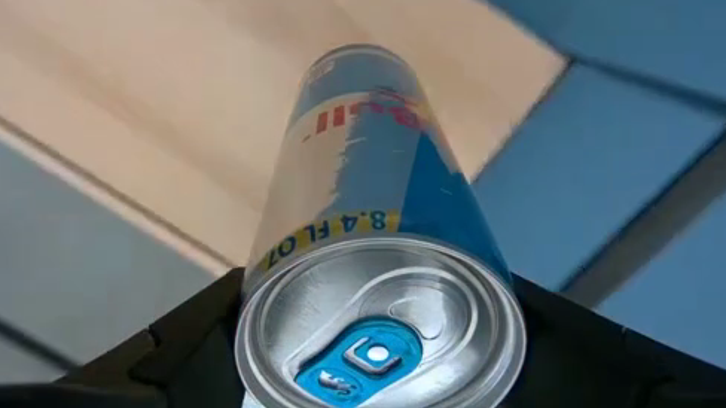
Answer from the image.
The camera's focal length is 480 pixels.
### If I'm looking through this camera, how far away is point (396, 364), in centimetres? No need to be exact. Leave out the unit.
9

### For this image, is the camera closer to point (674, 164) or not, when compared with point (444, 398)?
no

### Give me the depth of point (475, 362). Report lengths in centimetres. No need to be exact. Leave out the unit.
9

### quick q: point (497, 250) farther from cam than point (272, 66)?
no

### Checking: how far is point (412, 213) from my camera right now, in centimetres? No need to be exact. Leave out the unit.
8

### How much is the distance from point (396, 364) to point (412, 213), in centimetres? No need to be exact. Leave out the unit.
3

